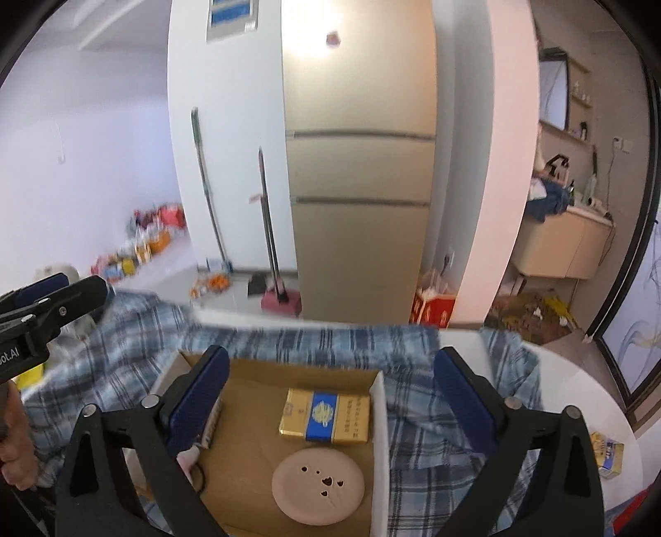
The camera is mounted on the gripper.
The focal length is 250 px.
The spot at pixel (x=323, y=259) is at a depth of 105cm.
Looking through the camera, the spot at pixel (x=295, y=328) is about 36cm away.
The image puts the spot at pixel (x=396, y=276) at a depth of 106cm.
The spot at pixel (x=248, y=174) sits 138cm from the camera.
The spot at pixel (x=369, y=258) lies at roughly 103cm from the camera.
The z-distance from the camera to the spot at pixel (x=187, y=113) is 116cm.
